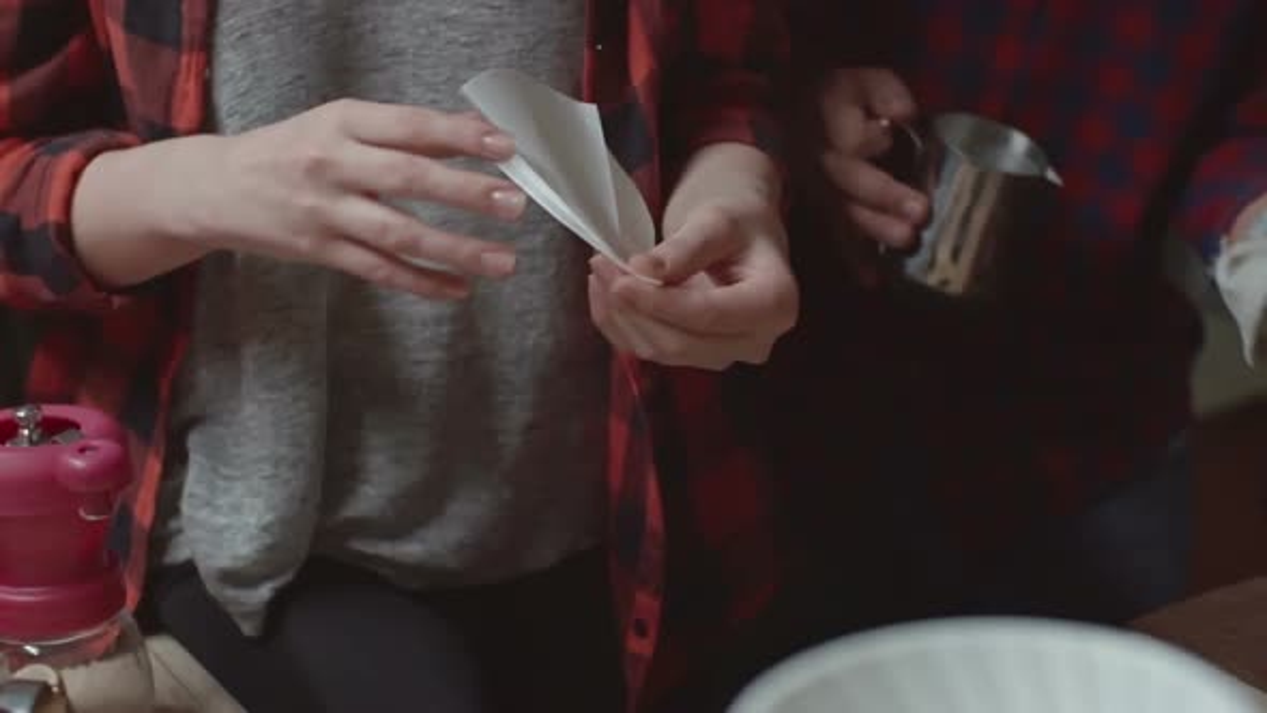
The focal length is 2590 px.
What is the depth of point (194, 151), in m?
1.31
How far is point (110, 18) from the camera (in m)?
1.37
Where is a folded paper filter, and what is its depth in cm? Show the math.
Position in the image: (565, 162)
Endpoints: (488, 71), (645, 278)
Span in pixels = sqrt((645 - 488)^2 + (278 - 71)^2) = 260 px
Real span ≈ 13.1 cm
Depth = focal length * real span / span in pixels = 2590 * 13.1 / 260 = 130.5 cm
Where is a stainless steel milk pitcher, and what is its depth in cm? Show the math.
Position in the image: (976, 200)
Endpoints: (956, 295), (988, 119)
Span in pixels = sqrt((988 - 956)^2 + (295 - 119)^2) = 179 px
Real span ≈ 10.8 cm
Depth = focal length * real span / span in pixels = 2590 * 10.8 / 179 = 156.3 cm
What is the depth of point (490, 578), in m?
1.51
